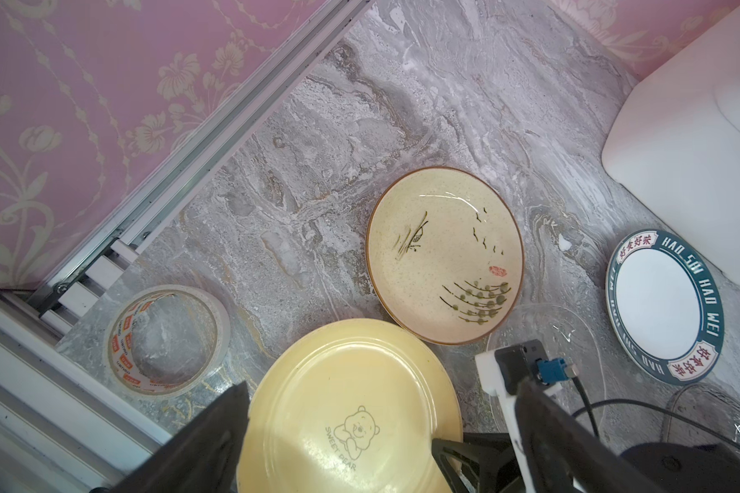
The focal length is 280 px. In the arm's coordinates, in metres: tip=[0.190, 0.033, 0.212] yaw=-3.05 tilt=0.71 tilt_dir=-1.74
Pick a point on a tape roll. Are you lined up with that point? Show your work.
Tape roll: pixel (120, 353)
Going straight down, the gripper lands at: (341, 336)
Gap right in the image ~ -0.185 m
Gap up in the image ~ -0.008 m
Image right, in the arm's axes = (cos(yaw), sin(yaw)) = (cos(-3.05), sin(-3.05)) = (-0.996, -0.091)
Image up, in the arm's axes = (-sin(yaw), cos(yaw)) = (0.091, -0.996)
Move = gap right * image right + gap up * image up = -0.185 * (-0.996, -0.091) + (-0.008) * (0.091, -0.996) = (0.184, 0.025) m
New position = tip + move = (0.190, 0.033) + (0.184, 0.025) = (0.374, 0.058) m
Length of the move = sqrt(0.184**2 + 0.025**2) = 0.186 m
Lined up (within 0.02 m)? 0.186 >= 0.02, so no
